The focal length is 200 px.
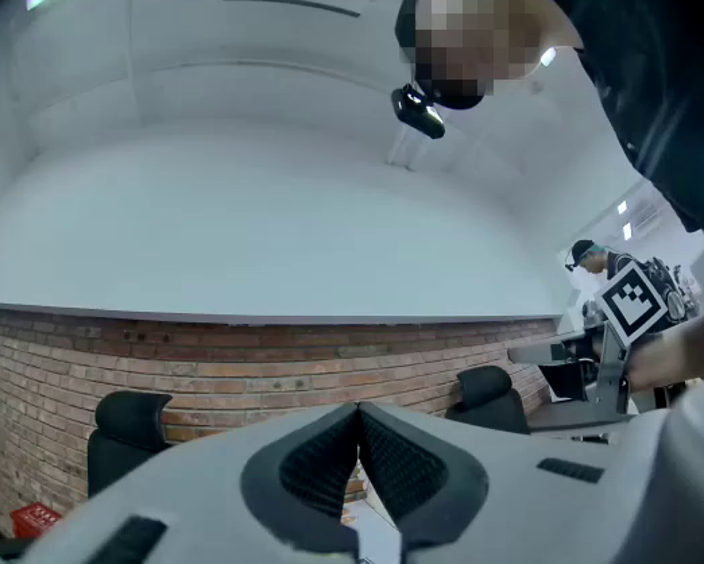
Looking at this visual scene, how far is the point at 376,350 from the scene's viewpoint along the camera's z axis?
34.23 inches

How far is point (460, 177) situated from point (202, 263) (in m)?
2.714

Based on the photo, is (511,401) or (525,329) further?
(525,329)

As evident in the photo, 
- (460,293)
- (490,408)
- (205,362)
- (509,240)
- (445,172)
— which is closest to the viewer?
(205,362)

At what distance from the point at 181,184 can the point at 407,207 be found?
1.354 metres

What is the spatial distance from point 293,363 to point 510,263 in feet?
6.032

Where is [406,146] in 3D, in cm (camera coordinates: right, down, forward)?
(45.3, -115.3, 154.0)

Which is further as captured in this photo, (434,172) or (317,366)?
(434,172)

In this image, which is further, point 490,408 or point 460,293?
point 460,293

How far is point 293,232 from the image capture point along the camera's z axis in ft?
2.913

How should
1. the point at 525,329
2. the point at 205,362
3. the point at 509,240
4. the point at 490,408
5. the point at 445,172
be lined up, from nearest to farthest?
the point at 205,362 → the point at 490,408 → the point at 525,329 → the point at 509,240 → the point at 445,172

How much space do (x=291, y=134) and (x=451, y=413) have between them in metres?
2.087

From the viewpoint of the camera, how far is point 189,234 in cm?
71.7

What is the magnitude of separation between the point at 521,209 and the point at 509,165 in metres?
0.659

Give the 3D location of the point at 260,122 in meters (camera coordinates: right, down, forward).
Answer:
(-0.750, -1.353, 1.405)

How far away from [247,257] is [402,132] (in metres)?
1.523

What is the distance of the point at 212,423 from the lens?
519 mm

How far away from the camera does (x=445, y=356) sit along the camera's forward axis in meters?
0.963

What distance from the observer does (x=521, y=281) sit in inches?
56.37

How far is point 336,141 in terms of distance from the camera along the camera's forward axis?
1.564 meters

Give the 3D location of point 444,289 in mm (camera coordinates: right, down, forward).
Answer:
(488, 33, 1016)

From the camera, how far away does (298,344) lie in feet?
2.545

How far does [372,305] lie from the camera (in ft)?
2.675
